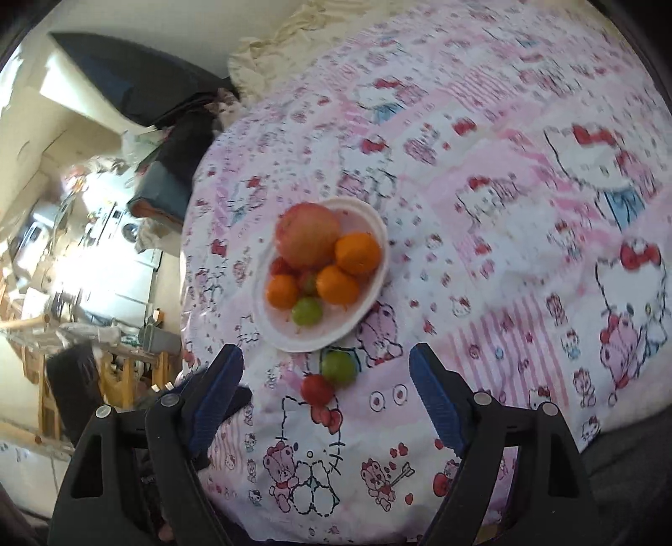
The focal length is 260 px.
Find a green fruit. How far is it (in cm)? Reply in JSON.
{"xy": [306, 313], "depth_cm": 28.1}
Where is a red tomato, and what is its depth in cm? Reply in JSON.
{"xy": [316, 389], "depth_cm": 23.0}
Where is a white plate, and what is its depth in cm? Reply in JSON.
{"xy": [276, 326], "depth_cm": 31.2}
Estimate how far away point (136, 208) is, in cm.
53.4
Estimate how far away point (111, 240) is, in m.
2.030
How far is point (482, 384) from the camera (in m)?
0.153
